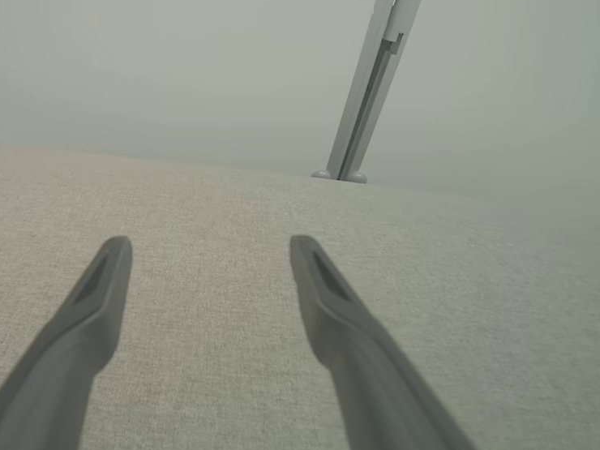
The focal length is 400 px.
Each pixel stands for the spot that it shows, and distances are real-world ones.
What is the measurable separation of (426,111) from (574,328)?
0.558 metres

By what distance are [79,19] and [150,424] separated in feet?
2.123

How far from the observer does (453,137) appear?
0.846 metres

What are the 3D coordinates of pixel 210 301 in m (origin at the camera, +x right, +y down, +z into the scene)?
(-0.058, 0.051, 0.260)

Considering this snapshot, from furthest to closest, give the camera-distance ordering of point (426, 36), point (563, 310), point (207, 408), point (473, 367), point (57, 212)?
point (426, 36) > point (563, 310) > point (57, 212) > point (473, 367) > point (207, 408)

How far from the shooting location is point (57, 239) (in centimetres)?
27.4

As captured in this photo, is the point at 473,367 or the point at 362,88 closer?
the point at 473,367

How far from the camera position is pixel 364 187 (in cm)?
47.6

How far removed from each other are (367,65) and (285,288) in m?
0.559

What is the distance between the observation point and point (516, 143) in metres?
0.875

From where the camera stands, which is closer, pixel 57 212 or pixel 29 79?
pixel 57 212

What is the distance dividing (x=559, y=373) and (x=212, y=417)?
0.226m

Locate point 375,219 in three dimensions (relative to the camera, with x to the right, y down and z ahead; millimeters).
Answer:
(73, -6, 411)

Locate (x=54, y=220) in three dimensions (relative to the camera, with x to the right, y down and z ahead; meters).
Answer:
(-0.197, -0.004, 0.293)

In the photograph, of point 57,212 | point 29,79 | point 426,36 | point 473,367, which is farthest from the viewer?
point 426,36

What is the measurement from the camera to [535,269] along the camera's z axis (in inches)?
15.44

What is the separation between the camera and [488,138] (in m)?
0.858

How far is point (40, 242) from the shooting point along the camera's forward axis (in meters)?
0.267

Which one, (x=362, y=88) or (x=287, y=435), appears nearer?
(x=287, y=435)

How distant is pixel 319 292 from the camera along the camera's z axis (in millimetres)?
84

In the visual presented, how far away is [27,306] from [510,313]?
338 millimetres

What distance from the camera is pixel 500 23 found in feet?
2.416

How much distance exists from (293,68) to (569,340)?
0.557m
